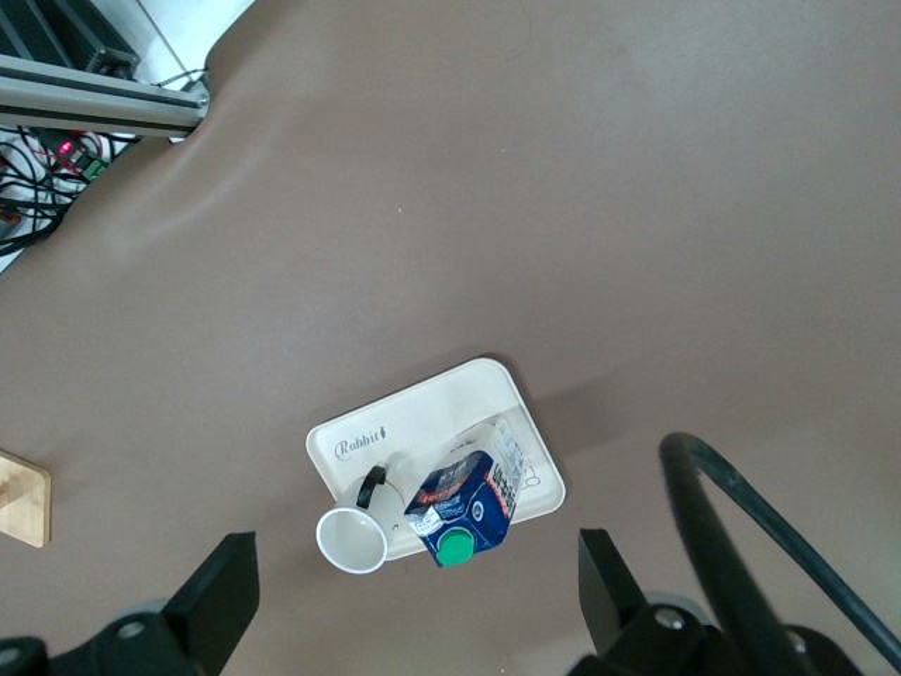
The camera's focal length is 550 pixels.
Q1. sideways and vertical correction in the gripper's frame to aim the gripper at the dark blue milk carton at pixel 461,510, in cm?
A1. right 2; down 12

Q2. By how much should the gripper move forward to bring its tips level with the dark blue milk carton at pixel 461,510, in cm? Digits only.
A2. 30

